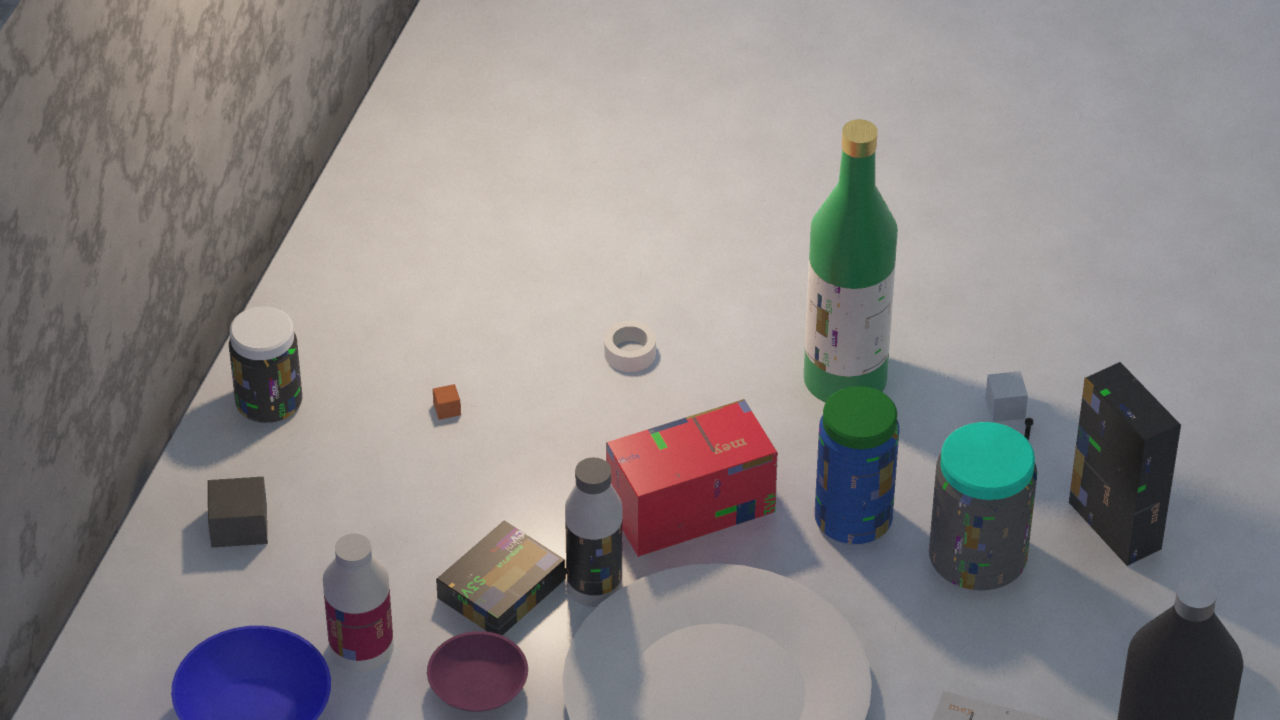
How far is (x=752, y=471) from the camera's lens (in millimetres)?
3147

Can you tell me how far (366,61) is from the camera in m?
3.64

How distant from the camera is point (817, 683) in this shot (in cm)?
305.7

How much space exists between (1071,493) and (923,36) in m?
0.63

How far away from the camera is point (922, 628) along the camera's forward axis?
310.8 centimetres

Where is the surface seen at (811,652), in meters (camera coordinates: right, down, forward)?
(0.144, 0.246, 3.079)

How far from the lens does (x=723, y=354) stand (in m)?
3.33

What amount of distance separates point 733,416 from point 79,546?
1.898 ft

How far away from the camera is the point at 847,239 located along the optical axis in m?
3.15

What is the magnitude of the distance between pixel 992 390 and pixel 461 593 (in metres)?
0.52

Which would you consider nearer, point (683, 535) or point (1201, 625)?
point (1201, 625)

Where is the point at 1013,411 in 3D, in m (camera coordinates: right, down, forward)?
(0.334, 0.046, 3.269)

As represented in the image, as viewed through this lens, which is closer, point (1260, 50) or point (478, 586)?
point (478, 586)

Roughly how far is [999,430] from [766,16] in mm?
723

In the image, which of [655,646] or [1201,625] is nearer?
[1201,625]

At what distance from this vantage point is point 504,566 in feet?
10.24

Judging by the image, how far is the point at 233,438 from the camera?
326.1 cm
